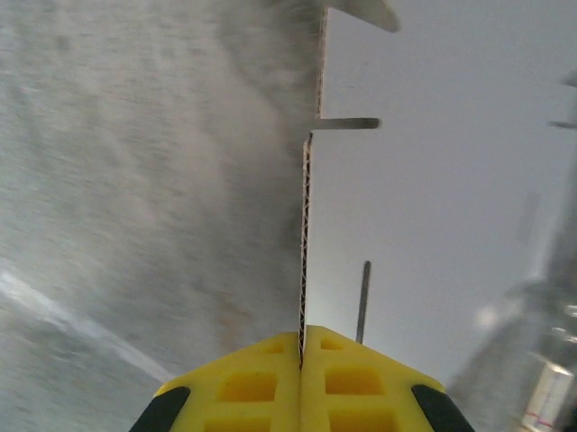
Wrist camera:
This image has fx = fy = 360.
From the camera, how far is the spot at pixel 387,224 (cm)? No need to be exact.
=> The spot at pixel 387,224 appears at a camera distance of 20cm.
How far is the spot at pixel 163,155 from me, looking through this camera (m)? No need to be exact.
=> Relative to the camera, the spot at pixel 163,155 sits at a depth of 0.14m.
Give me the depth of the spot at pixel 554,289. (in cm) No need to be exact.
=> In camera coordinates, the spot at pixel 554,289 has a depth of 34cm.
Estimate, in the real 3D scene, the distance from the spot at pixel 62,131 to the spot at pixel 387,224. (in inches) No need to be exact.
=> From the spot at pixel 62,131 to the spot at pixel 387,224 it is 6in.
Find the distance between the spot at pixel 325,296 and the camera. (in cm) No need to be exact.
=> The distance between the lens and the spot at pixel 325,296 is 20cm.
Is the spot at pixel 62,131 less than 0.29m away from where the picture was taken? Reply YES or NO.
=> YES
